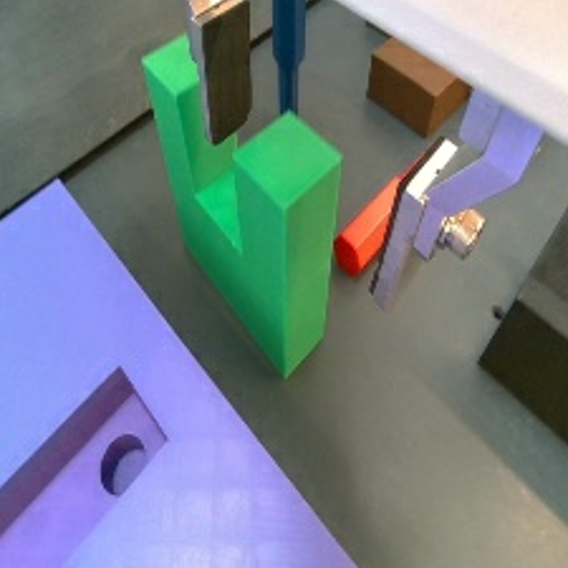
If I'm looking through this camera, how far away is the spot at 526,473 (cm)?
19.3cm
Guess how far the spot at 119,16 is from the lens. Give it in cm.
29.8cm
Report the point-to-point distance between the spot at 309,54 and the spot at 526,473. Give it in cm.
29.8cm
